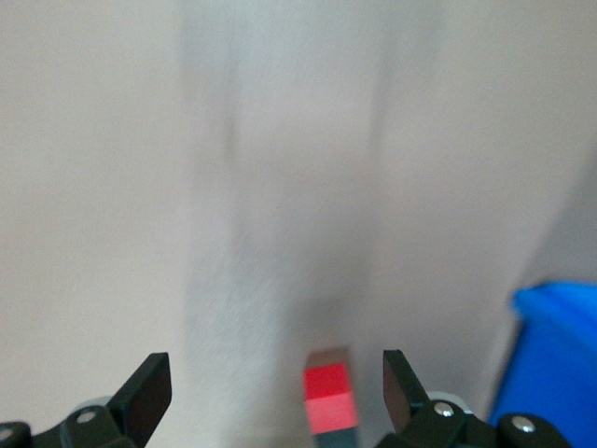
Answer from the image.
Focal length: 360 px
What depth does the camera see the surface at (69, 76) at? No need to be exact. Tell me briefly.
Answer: 22 cm.
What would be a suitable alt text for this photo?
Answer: A red block sits between the open black jaws of a gripper on a pale surface, with a bright blue object at the right.
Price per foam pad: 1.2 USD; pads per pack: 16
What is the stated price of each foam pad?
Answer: 1.2 USD
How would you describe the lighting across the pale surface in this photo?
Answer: The lighting is uneven, with soft grey shadows and hazy reflections across the surface.
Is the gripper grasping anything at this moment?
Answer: No, the jaws are open and do not appear to be grasping anything.
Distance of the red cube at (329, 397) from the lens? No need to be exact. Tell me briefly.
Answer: Close to 26 cm.
